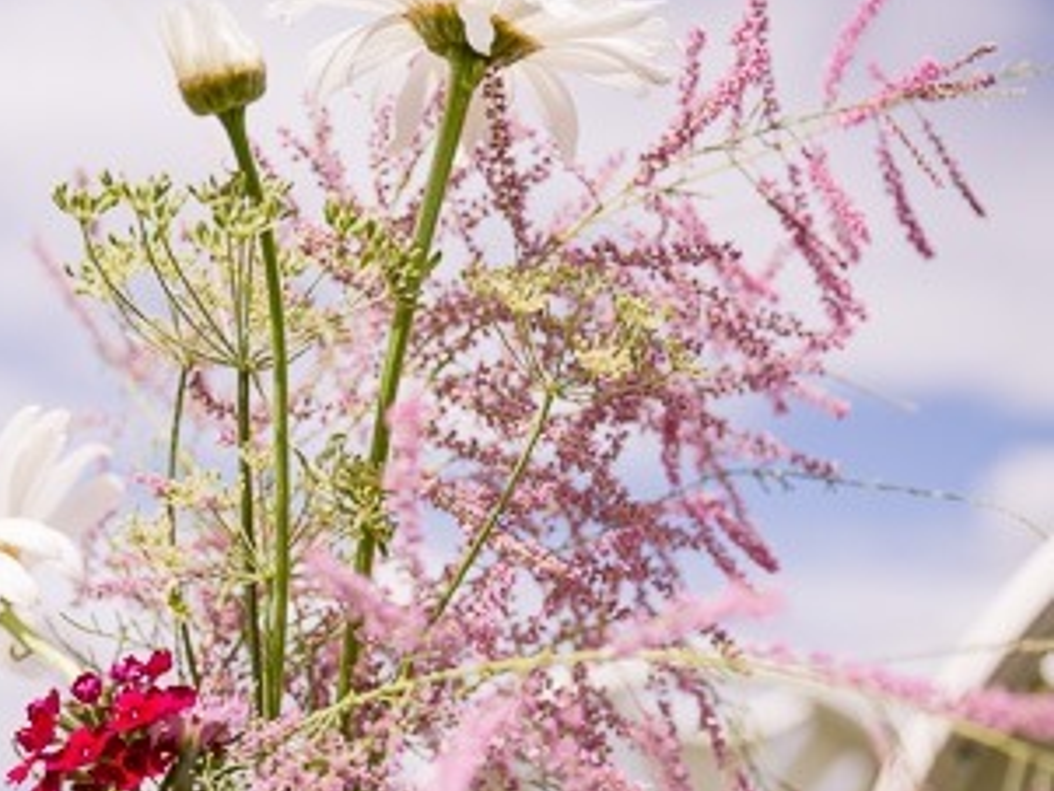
need distance the magenta flower at (103, 736) to the green flower stem at (404, 316)
Answer:
About 4 inches apart.
